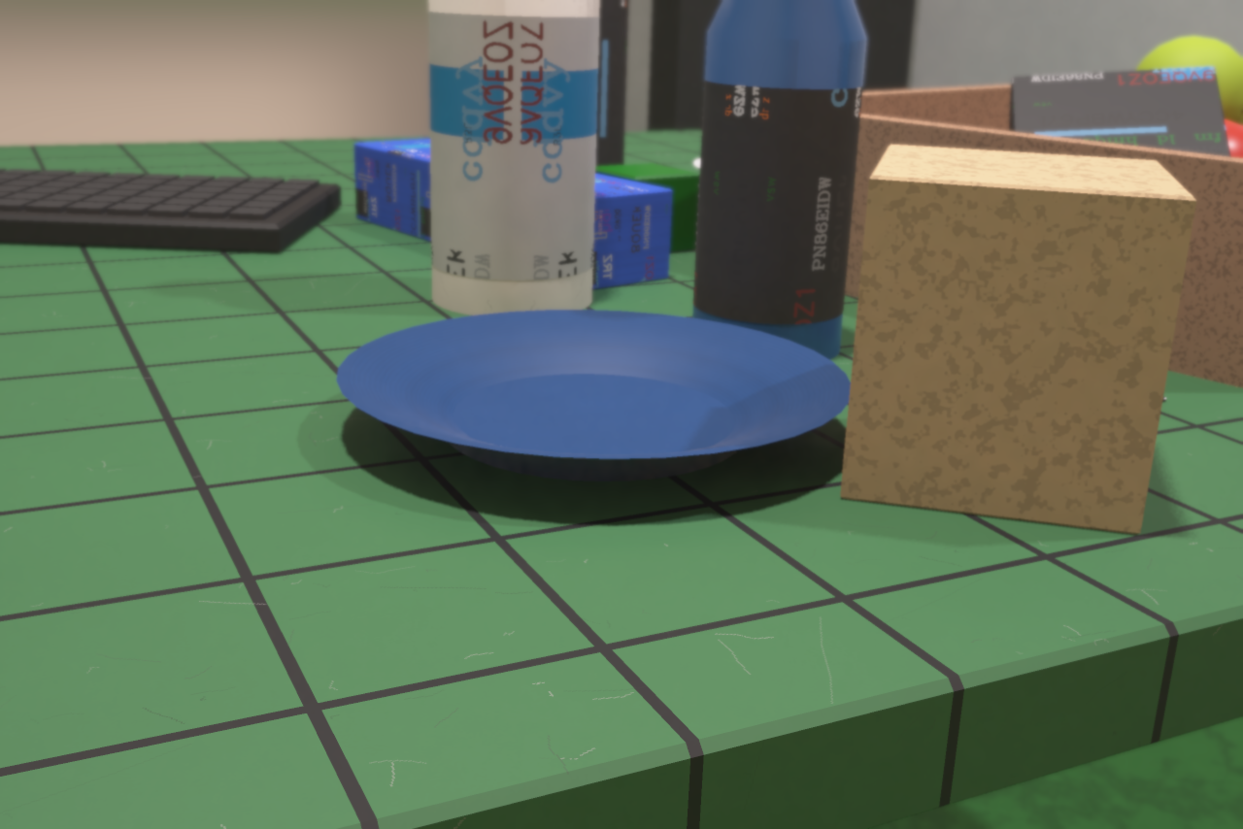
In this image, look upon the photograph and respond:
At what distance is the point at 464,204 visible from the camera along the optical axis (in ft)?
1.646

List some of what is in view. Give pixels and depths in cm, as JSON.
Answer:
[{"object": "box", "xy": [1014, 334], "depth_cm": 31.9}]

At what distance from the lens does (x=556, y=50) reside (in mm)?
485

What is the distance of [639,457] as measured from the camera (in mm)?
317

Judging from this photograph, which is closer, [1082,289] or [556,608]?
[556,608]

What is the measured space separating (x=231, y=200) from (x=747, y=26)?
31.7cm

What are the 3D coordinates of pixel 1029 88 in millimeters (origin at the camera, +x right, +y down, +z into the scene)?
(189, -151, 613)

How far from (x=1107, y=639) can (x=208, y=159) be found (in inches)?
30.06

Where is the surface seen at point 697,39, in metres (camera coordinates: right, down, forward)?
(0.199, -0.980, 3.448)

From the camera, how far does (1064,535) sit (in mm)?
325

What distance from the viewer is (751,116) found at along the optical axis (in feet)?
1.430

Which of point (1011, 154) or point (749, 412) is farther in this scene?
point (749, 412)

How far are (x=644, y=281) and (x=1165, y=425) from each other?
0.240 meters

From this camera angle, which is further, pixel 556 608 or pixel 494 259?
pixel 494 259

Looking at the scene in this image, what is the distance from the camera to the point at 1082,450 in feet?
1.060

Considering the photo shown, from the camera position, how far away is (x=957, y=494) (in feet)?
1.097

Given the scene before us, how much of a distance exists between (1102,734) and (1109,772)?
4.040 ft

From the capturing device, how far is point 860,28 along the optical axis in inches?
17.33
